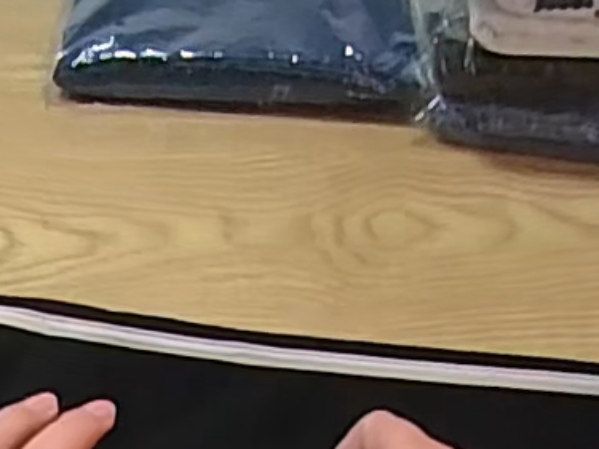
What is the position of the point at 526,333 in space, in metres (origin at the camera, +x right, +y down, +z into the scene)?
(0.120, 0.058, 0.505)

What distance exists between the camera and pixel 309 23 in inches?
25.52

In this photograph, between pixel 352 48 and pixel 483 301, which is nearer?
pixel 483 301

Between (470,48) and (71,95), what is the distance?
0.863 feet

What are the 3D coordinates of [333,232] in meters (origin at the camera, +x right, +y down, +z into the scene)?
(0.019, 0.005, 0.543)

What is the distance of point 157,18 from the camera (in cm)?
64.3

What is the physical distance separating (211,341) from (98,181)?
0.547ft

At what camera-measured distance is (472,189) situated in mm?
596

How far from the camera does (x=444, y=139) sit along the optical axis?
25.05 inches

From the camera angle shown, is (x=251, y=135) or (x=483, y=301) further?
(x=251, y=135)

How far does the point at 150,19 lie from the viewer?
25.28 inches

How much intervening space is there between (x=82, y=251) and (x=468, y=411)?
222mm

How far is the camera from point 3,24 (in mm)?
706

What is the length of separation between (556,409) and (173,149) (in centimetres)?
28.1

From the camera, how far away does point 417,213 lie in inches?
22.33

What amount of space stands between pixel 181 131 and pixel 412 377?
0.248 metres

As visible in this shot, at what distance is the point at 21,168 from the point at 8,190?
2.3 cm

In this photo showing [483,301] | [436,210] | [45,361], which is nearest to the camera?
[45,361]

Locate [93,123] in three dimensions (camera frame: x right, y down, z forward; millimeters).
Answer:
(-135, -66, 594)

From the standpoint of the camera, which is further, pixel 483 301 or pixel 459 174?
pixel 459 174

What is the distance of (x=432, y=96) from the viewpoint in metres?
0.625

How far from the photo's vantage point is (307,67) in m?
0.624

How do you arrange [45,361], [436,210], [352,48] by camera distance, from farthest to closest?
[352,48], [436,210], [45,361]
